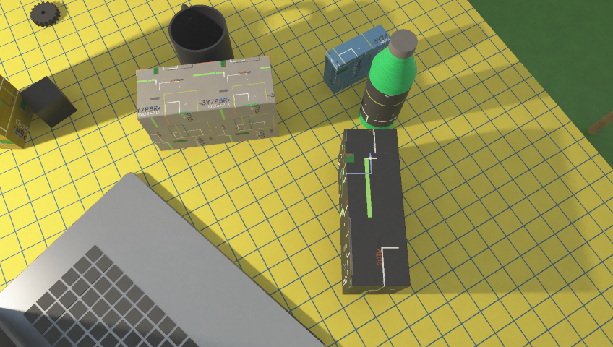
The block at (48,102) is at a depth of 59 centimetres.
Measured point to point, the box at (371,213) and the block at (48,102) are 46 centimetres apart.
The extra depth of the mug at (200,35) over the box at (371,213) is 13 centimetres.
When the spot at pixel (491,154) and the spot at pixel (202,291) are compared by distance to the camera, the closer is the spot at pixel (202,291).
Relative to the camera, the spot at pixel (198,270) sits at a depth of 55 centimetres.
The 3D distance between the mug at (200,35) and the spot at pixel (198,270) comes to 33 centimetres.
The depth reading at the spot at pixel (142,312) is 53 centimetres.
